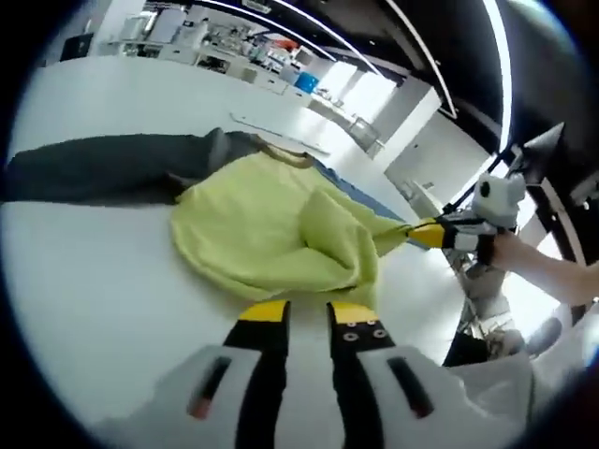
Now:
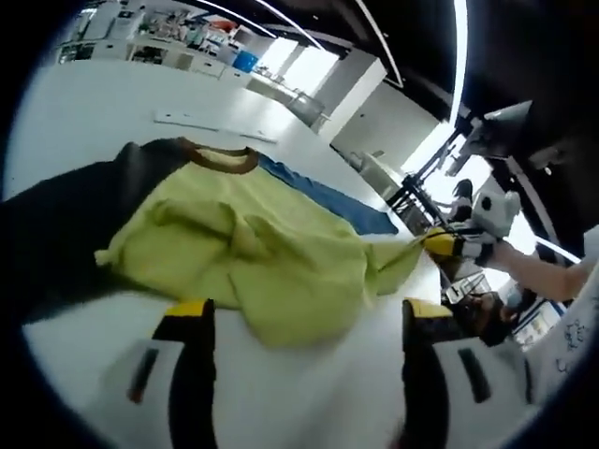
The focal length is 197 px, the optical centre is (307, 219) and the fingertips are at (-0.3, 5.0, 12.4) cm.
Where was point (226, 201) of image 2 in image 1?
[285, 184]
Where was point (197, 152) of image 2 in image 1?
[267, 146]
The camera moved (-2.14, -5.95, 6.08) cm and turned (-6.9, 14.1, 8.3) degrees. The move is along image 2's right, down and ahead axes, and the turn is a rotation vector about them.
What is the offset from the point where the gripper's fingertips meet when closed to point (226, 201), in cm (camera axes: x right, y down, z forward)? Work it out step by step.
Same point in image 1: (285, 184)
Lens distortion: small
Corrected for the turn = (285, 184) rotated by (6.9, -14.1, -8.3) degrees = (225, 163)
Disparity in y = 163 - 201 = -38 px
Pixels from centre = 163 - 219 = -56 px
Depth = (focal length * move down - pixels from centre * move ahead) / disparity = (197 * (-5.95) - (-56) * 6.08) / (-38) = (-1172.15 - (-340.48)) / (-38) = -831.67 / (-38) = 21.9 cm
Right of the camera ~ -9.6 cm
Down from the camera ~ -2.1 cm
From the fingertips = (right, down, depth) - fingertips = (-9.6, -2.1, 21.9) - (-0.3, 5.0, 12.4) = (-9.3, -7.1, 9.5) cm
Would closing now pinch that exact spot? no
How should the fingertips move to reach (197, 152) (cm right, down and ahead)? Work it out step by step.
Same point in image 1: (267, 146)
Lens distortion: too large to triangulate
Estimated depth ~ 22.2 cm
Right of the camera ~ -14.7 cm
Down from the camera ~ -9.0 cm
From the fingertips = (right, down, depth) - fingertips = (-14.7, -9.0, 22.2) - (-0.3, 5.0, 12.4) = (-14.4, -14.0, 9.8) cm
Would closing now pinch that exact spot? no
